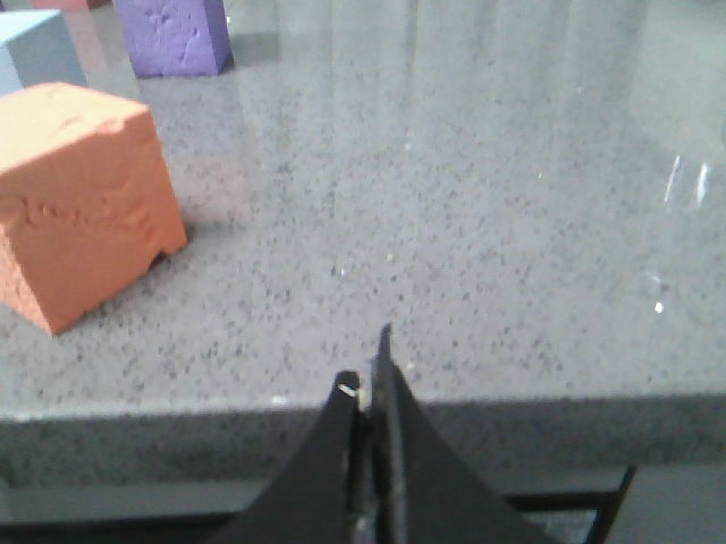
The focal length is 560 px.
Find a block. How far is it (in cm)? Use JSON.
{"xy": [89, 210], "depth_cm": 19.1}
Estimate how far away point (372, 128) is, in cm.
32.0
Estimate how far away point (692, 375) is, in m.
0.171
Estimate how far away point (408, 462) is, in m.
0.078
